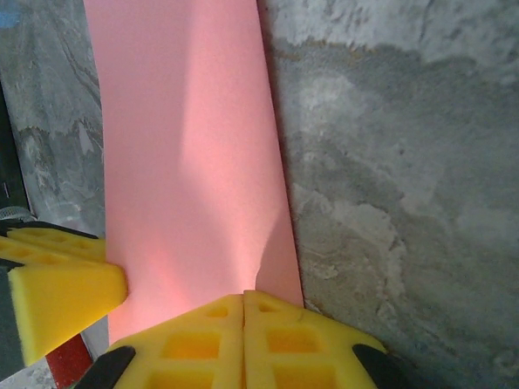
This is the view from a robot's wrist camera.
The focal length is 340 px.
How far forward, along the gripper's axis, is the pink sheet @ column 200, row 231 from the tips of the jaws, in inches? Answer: about 0.7 in
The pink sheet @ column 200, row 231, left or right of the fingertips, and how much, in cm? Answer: left 1.4 cm
